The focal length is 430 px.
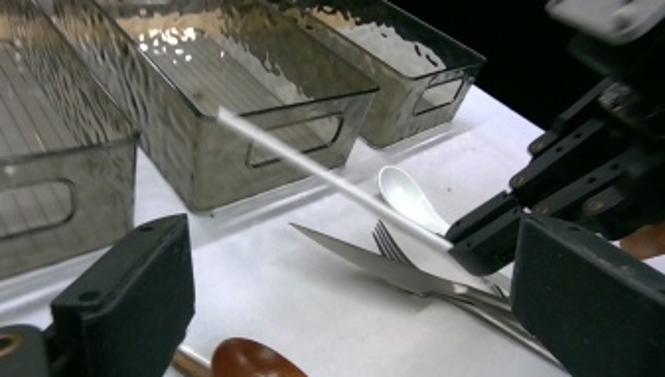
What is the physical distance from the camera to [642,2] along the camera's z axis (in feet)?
0.482

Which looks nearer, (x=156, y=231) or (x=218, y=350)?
(x=156, y=231)

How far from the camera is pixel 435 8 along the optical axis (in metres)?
1.182

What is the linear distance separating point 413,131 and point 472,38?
84.5 cm

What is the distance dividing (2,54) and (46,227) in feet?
0.759

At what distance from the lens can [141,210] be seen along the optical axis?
27.1 cm

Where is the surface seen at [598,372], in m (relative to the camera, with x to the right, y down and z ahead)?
(0.046, 0.032, 0.074)

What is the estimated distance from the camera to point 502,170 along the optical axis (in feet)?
1.485

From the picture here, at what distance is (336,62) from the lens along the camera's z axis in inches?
13.97

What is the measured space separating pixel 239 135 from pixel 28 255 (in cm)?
12.6

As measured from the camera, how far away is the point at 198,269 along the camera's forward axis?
25.1 centimetres

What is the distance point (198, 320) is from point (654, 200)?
0.698 feet

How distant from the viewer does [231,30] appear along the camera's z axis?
454 millimetres

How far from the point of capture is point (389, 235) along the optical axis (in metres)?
0.319

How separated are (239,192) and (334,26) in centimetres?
37.0

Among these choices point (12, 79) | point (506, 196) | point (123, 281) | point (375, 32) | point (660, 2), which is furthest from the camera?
point (375, 32)

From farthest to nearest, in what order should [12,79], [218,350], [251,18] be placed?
1. [251,18]
2. [12,79]
3. [218,350]

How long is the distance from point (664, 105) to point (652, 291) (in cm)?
13.7

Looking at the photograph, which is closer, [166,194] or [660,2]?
[660,2]

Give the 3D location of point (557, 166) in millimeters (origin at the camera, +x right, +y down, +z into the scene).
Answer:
(106, -10, 205)

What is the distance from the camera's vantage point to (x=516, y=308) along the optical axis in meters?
0.096

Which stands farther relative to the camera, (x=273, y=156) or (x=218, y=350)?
(x=273, y=156)

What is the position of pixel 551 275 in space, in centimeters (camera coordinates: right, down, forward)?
(4.3, 1.7, 8.4)
